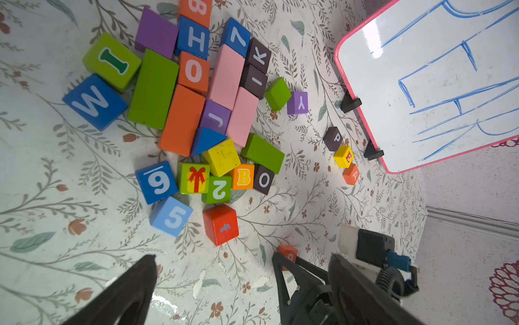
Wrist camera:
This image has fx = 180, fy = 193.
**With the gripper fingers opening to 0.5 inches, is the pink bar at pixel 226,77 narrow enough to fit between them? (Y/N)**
N

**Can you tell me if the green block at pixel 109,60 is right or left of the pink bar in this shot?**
Left

